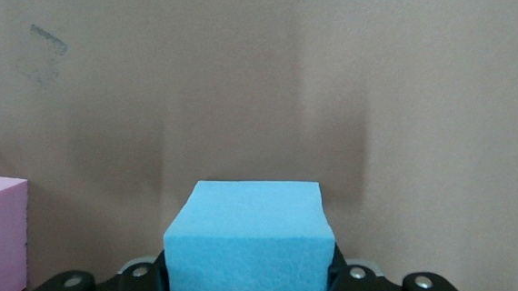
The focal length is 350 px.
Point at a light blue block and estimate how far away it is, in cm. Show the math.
Position in the image: (249, 245)
Edge pixels: (165, 257), (332, 257)
Size in the image = 332 − 165 = 167 px
Real size ≈ 5.2 cm
Distance = focal length × real size ÷ size in the image = 350 × 5.2 ÷ 167 = 10.9 cm
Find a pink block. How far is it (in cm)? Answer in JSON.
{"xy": [4, 193], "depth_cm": 16.5}
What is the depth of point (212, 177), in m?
0.174
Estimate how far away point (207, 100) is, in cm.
17.0
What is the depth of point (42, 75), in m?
0.171
